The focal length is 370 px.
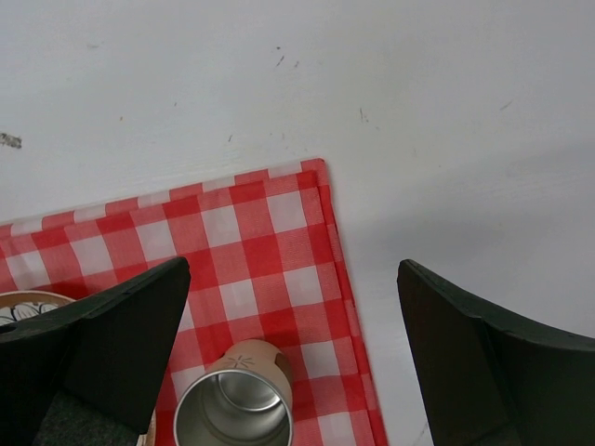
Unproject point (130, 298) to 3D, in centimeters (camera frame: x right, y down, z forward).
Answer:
(-4.9, 2.2, 10.2)

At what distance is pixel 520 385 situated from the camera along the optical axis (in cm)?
6.3

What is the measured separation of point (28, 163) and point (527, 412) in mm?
397

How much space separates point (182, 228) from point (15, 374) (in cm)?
25.0

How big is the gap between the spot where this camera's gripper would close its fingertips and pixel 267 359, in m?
0.15

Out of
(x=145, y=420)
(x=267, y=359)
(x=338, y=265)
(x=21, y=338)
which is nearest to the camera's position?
(x=21, y=338)

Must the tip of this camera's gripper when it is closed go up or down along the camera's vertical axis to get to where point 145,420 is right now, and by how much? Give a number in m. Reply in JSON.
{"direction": "down", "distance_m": 0.043}

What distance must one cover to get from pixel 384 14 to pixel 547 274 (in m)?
0.26

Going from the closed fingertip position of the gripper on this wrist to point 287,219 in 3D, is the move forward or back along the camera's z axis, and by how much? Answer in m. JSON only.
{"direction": "forward", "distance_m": 0.155}

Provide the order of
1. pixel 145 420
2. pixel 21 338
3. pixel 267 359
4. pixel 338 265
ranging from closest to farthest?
pixel 21 338 → pixel 145 420 → pixel 267 359 → pixel 338 265

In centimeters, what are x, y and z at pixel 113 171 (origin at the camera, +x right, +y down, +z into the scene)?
(-16.9, -4.3, 32.0)

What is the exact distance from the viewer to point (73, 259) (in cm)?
30.8

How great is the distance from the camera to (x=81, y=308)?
91 mm

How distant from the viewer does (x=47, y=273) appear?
0.31 m

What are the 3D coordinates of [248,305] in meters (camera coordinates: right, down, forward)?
(-0.048, 0.072, 0.309)

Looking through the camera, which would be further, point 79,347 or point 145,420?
point 145,420

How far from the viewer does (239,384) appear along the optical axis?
0.30 metres

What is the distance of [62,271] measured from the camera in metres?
0.31

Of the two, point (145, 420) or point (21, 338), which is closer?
point (21, 338)

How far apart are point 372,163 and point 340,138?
3.5cm

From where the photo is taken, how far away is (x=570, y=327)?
0.30 metres

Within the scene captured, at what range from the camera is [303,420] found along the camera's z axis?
308 mm

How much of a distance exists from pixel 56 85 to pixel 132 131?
3.26 inches

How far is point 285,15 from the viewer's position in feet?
1.04

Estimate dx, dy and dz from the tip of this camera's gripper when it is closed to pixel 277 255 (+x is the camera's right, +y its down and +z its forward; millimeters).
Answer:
(-18, 11, 157)

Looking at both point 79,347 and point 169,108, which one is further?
point 169,108

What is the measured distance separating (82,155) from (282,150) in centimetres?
17.8
